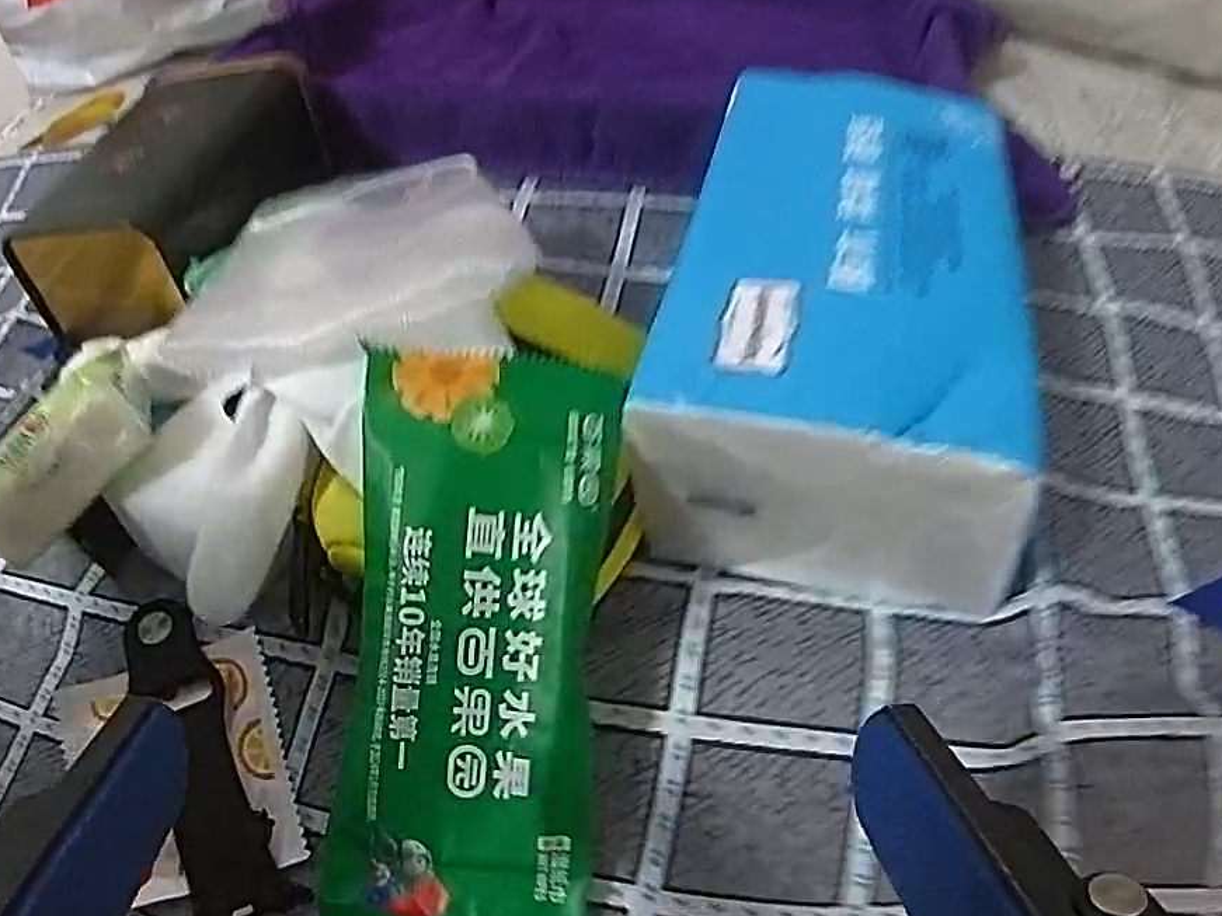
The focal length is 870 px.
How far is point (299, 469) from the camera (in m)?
0.193
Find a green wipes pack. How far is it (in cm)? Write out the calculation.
Position in the image: (465, 797)
Edge pixels: (363, 649), (581, 664)
Apparent size = √((581 − 363)² + (664 − 649)²) = 219 px
Actual size ≈ 4.4 cm
Distance = focal length × actual size / apparent size = 870 × 4.4 / 219 = 17.5 cm
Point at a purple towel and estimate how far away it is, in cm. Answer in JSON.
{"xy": [557, 62], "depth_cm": 38.9}
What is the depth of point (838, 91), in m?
0.234
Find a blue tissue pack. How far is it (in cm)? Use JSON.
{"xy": [831, 417], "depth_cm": 15.9}
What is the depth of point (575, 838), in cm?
16.1
